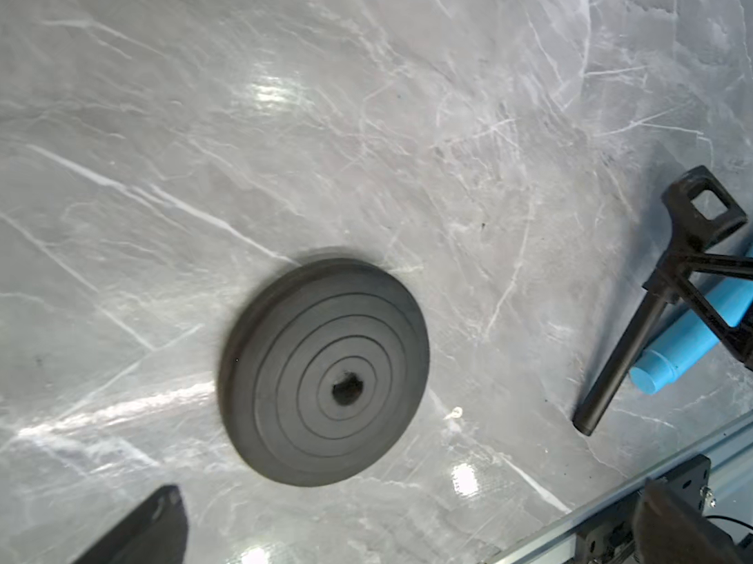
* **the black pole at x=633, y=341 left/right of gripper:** Right.
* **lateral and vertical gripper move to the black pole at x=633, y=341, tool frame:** 16.8 centimeters right and 13.5 centimeters down.
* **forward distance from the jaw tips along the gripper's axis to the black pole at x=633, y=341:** 22.5 centimeters.
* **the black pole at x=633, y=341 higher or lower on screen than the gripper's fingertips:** Higher.
